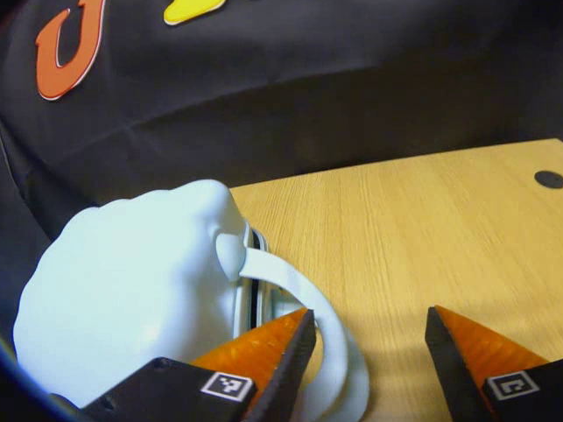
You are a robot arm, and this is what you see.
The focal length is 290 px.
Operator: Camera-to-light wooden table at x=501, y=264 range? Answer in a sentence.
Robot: Its depth is about 20.0 cm.
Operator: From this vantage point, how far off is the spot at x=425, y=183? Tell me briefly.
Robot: Approximately 34.2 cm.
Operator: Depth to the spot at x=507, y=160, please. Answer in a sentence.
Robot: The camera is 31.1 cm from the spot at x=507, y=160.
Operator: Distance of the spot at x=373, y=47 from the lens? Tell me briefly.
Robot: 30.0 cm from the camera.
